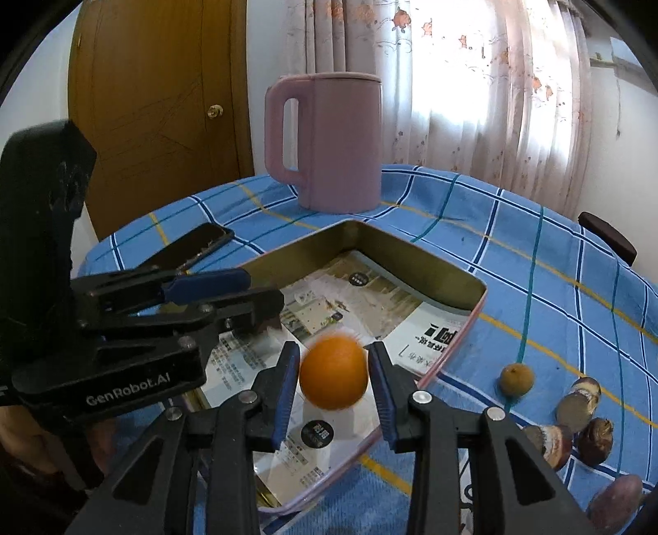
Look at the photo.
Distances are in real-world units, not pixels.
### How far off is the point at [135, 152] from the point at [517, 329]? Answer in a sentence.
That's roughly 1143mm.

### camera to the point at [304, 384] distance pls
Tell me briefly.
105mm or so.

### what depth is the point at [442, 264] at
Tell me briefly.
Maybe 191mm.

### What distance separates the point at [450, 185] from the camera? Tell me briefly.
356mm.

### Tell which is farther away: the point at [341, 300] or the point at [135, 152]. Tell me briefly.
Probably the point at [135, 152].

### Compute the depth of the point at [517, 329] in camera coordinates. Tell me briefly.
Looks like 184mm.

